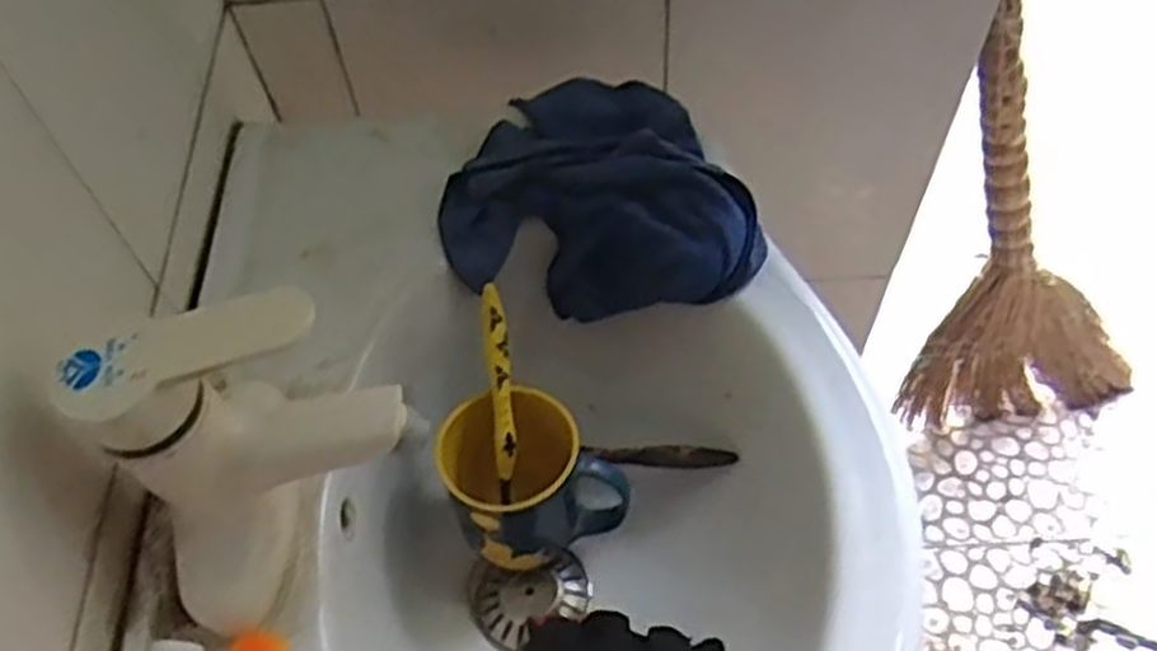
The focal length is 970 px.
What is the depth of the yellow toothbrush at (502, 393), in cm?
61.1
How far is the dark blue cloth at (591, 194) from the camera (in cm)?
65.5
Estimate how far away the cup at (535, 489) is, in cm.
61.9
